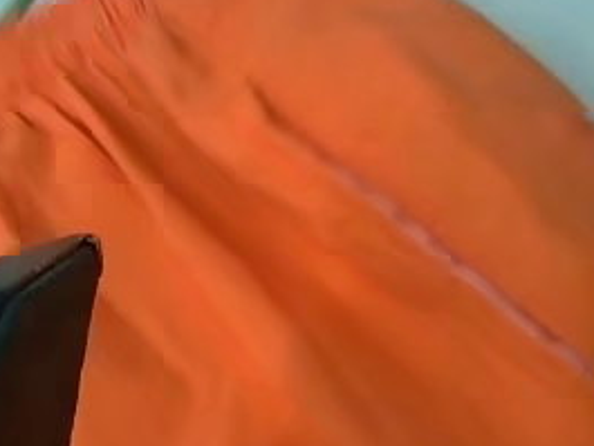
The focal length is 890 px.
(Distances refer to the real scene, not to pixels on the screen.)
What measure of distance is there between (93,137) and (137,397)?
6.8 centimetres

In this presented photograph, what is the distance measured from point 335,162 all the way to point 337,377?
39mm

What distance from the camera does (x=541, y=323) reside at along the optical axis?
0.391 feet

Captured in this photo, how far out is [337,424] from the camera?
0.420 feet

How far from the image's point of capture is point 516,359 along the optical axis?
120 mm

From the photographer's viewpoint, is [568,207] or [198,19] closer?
[568,207]

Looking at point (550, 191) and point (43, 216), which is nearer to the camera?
point (550, 191)

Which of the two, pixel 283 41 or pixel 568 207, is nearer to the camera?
pixel 568 207

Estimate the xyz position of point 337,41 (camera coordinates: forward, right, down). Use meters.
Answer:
(0.165, 0.008, -0.034)

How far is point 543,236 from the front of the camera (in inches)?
4.85

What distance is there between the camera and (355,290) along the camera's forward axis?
0.14 m

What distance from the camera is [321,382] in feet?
0.43

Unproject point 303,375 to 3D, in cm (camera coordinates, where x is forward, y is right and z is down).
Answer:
(13.4, 0.1, 2.3)

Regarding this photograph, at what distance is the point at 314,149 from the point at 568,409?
0.213 ft

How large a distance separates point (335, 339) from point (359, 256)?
0.01 m

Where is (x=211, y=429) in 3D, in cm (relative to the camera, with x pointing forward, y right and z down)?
(14.0, -1.3, 3.2)

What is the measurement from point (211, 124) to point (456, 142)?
0.184 ft

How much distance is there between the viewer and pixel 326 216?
148 mm

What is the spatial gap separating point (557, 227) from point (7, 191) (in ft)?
0.39

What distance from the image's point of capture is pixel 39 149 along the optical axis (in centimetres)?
19.8

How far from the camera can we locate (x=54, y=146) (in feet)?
0.65
